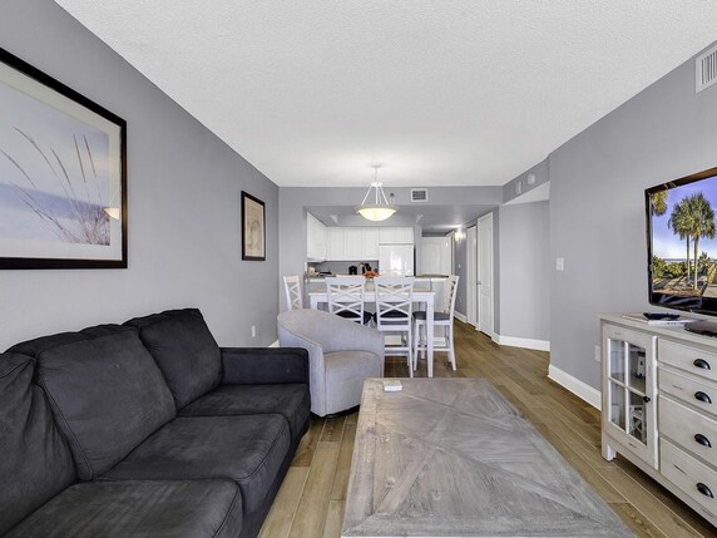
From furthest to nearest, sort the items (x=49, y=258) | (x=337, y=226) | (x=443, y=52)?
(x=337, y=226) → (x=443, y=52) → (x=49, y=258)

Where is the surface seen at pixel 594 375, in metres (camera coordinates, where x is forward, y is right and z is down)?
(3.15, 1.99, 0.89)

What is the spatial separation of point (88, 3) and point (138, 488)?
2.09 metres

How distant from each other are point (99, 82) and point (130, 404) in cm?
169

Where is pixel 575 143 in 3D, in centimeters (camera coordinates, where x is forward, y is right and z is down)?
(345, 201, -115)

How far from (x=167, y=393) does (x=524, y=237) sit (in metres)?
5.05

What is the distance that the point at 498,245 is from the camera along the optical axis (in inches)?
225

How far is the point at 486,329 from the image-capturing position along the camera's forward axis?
6.48 metres

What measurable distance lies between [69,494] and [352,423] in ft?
6.48

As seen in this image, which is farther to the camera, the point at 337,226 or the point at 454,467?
the point at 337,226

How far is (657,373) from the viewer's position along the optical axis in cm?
189

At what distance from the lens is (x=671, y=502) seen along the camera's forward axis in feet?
6.21

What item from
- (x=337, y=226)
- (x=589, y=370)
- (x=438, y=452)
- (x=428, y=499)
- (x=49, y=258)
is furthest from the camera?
(x=337, y=226)

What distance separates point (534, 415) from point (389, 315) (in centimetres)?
178

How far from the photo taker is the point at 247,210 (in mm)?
4365

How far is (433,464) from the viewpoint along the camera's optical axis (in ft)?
4.37

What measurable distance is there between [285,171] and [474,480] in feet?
14.0

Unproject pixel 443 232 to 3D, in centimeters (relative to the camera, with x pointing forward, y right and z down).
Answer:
(959, 215, -92)

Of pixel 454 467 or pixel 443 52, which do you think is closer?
pixel 454 467

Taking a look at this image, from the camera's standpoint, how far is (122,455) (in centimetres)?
152

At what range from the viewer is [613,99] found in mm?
2724

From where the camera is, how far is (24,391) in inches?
49.9

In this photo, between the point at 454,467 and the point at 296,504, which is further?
the point at 296,504
